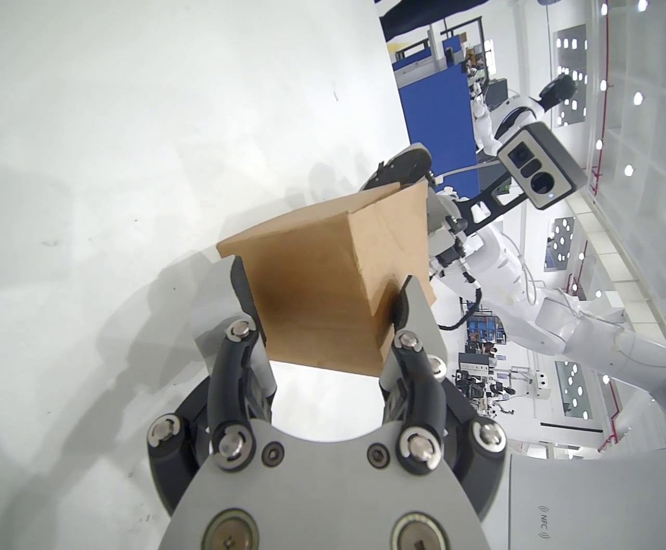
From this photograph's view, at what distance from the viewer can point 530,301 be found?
39.3cm

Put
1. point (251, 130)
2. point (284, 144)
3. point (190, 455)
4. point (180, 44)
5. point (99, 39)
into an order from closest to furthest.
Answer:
point (190, 455) → point (99, 39) → point (180, 44) → point (251, 130) → point (284, 144)

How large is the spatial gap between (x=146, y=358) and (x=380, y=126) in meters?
0.405

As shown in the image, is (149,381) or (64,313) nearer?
(64,313)

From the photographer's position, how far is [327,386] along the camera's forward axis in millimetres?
219

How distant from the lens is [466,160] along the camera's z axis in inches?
36.82

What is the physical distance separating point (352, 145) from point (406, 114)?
2.663 ft

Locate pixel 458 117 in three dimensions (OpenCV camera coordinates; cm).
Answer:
(47.2, -57.3, 84.0)

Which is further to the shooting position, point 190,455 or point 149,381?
point 149,381

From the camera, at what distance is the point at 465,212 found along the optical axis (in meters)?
0.277

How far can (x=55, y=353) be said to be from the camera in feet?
0.259

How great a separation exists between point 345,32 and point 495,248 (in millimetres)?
338

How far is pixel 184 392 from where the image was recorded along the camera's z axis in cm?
11.7

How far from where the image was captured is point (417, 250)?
5.63 inches

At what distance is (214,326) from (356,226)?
63 mm

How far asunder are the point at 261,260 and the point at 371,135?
0.302 meters

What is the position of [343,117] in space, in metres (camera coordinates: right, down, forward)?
(0.022, -0.180, 0.269)

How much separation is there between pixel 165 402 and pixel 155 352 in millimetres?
24

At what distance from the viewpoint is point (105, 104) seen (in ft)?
0.304

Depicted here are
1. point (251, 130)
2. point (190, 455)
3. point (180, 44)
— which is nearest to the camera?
point (190, 455)

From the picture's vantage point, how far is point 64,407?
0.261ft

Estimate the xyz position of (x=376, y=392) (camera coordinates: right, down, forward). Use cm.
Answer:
(6.8, 14.2, 31.5)

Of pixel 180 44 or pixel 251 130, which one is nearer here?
pixel 180 44
